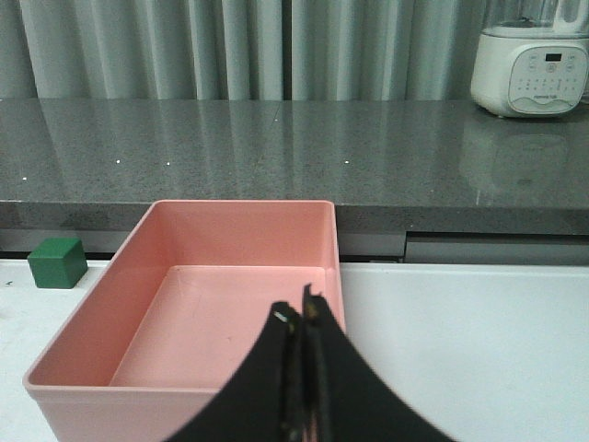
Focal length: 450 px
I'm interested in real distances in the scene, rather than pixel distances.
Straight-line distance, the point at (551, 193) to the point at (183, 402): 22.3 inches.
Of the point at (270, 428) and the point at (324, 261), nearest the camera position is the point at (270, 428).
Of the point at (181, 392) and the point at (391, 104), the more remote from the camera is the point at (391, 104).
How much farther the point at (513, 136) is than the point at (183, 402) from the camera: 21.6 inches.
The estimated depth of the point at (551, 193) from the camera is 25.3 inches.
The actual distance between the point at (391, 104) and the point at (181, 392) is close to 37.7 inches.
